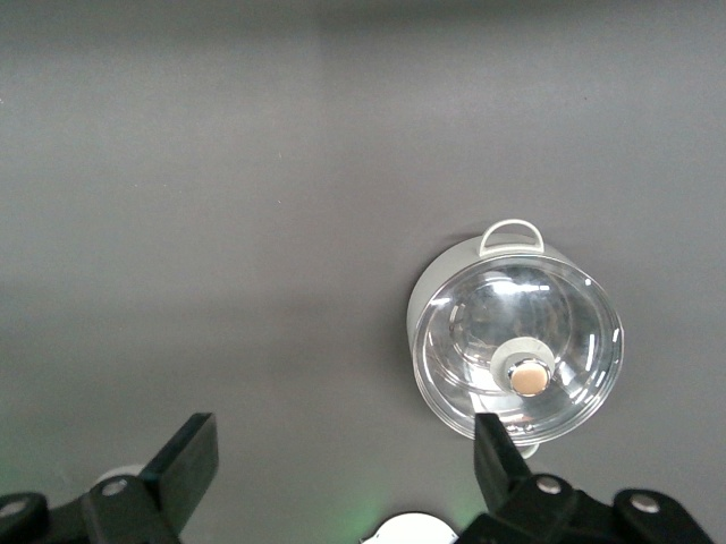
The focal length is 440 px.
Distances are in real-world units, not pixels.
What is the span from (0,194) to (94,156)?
0.161 m

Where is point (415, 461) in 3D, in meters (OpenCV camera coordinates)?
(0.080, 0.303, 0.703)

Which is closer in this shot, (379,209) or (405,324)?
(379,209)

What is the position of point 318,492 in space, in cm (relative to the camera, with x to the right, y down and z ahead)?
(-8.0, 36.7, 73.1)

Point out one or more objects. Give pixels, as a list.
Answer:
- glass lid (516,346)

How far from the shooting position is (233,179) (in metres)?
0.610

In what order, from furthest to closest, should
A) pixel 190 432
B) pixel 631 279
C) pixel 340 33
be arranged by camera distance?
1. pixel 631 279
2. pixel 340 33
3. pixel 190 432

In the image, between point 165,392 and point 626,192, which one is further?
point 165,392

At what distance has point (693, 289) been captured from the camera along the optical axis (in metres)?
0.605

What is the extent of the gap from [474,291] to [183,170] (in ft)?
1.424

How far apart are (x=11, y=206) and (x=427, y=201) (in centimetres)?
60.7

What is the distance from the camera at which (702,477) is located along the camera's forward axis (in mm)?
676

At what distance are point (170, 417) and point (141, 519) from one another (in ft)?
2.306

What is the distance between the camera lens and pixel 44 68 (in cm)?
59.0

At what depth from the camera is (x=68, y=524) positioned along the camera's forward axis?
0.330ft

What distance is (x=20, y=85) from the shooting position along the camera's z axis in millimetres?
598

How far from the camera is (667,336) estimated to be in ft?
2.047

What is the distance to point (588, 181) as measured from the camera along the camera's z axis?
579mm
